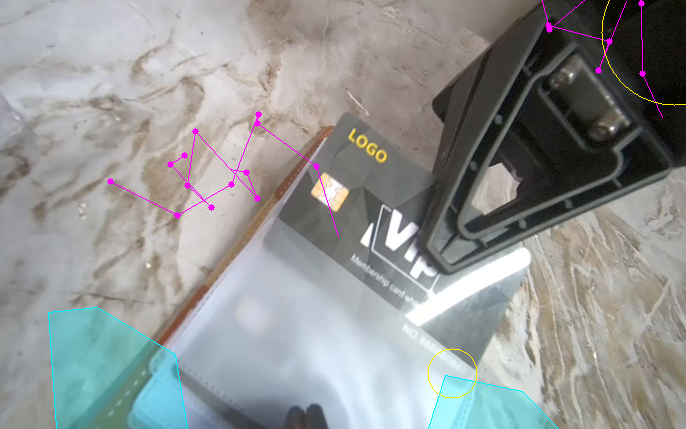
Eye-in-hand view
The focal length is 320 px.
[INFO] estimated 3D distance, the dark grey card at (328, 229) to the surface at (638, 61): 114 mm
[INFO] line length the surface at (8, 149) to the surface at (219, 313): 88 mm
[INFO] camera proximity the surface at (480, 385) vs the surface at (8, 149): the surface at (8, 149)
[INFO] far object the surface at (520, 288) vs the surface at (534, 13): the surface at (520, 288)
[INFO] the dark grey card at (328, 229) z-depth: 108 mm
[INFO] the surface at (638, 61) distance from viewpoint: 123 mm
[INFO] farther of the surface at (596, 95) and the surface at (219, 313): the surface at (596, 95)
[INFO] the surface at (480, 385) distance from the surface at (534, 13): 131 mm
